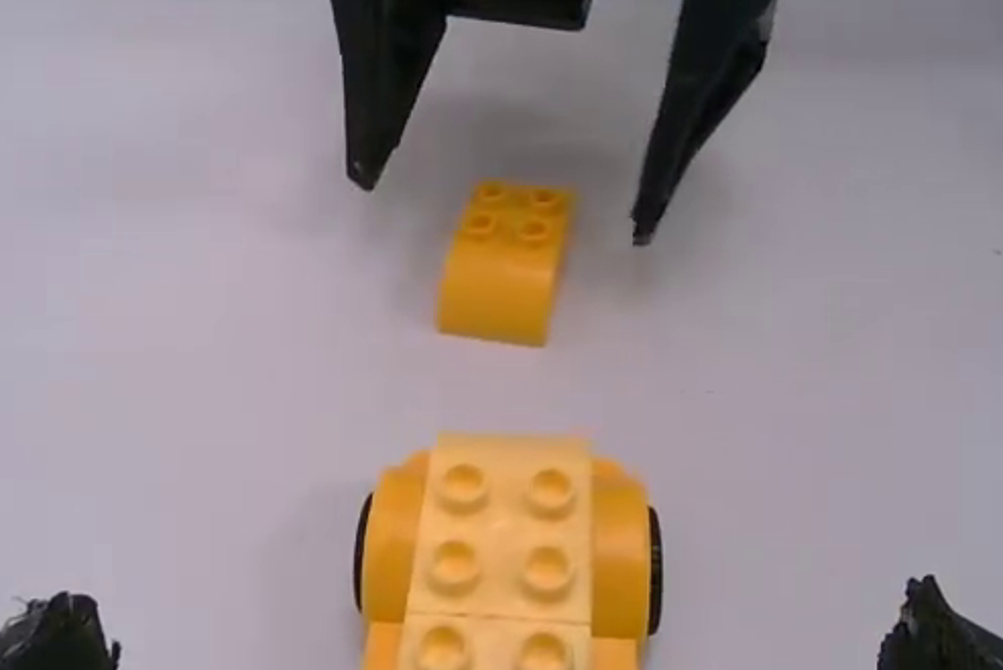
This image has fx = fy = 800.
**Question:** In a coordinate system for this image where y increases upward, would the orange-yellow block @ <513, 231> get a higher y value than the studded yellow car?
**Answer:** yes

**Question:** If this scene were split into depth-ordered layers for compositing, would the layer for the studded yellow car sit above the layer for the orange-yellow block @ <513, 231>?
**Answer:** yes

